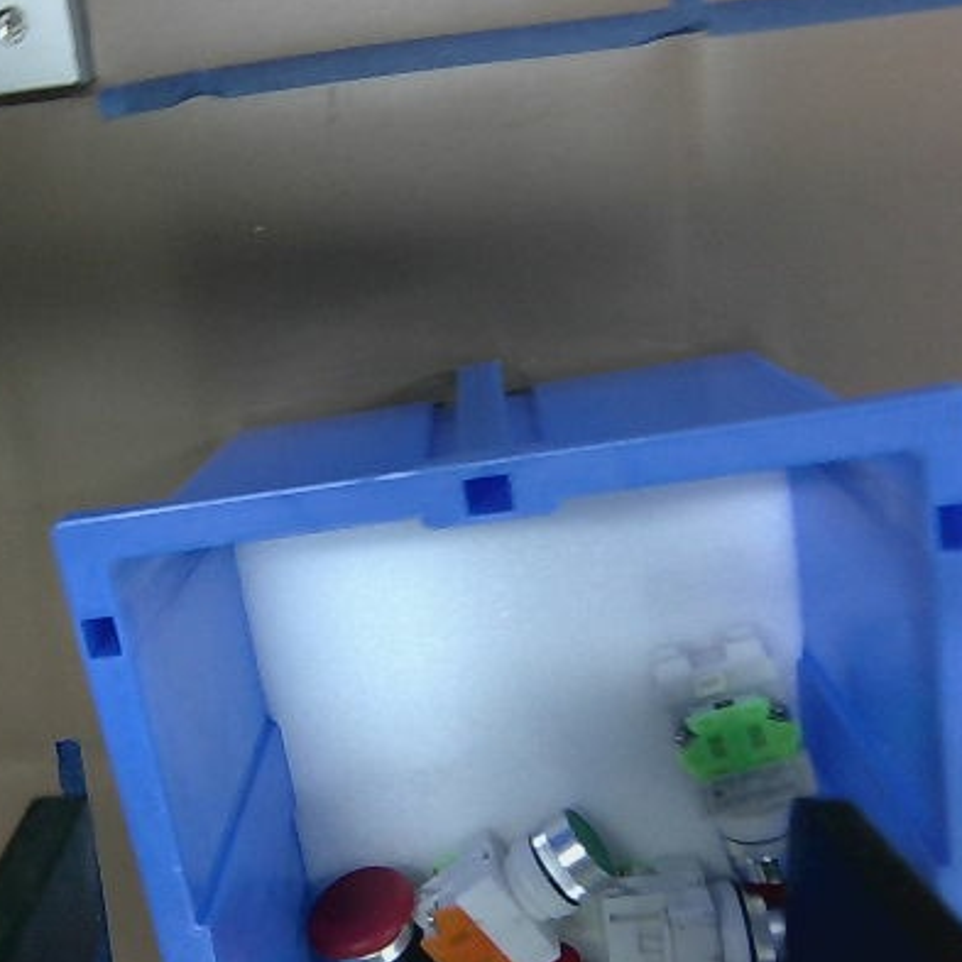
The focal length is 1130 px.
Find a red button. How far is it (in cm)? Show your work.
Location: (361, 914)
Endpoints: (310, 939), (413, 888)
Apparent size = √((413 - 310)² + (939 - 888)²) = 115 px
Real size ≈ 3.8 cm
Distance = focal length · real size / apparent size = 1130 · 3.8 / 115 = 37.3 cm
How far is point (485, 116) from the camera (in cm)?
36.0
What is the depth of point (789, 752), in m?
0.338
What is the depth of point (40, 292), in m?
0.395
